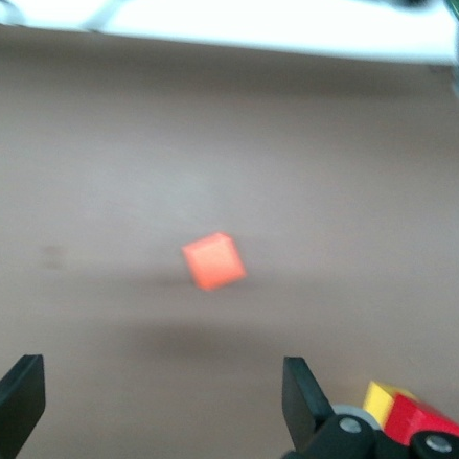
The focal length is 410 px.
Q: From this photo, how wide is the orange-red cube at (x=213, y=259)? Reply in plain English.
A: The width of the orange-red cube at (x=213, y=259) is 5.8 cm.
